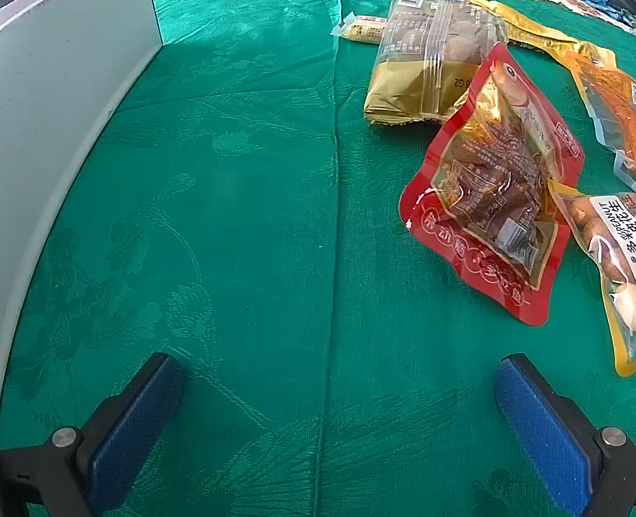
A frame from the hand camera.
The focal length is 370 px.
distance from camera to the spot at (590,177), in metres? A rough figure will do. The depth of the spot at (590,177) is 0.16 metres.
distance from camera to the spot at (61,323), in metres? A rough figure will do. The depth of the spot at (61,323) is 0.13 metres.
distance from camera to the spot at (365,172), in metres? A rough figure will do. The depth of the spot at (365,172) is 0.17 metres.
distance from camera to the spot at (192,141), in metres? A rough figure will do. The depth of the spot at (192,141) is 0.19 metres.
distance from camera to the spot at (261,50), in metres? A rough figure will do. The depth of the spot at (261,50) is 0.25 metres.
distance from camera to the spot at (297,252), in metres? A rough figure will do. The depth of the spot at (297,252) is 0.14 metres.
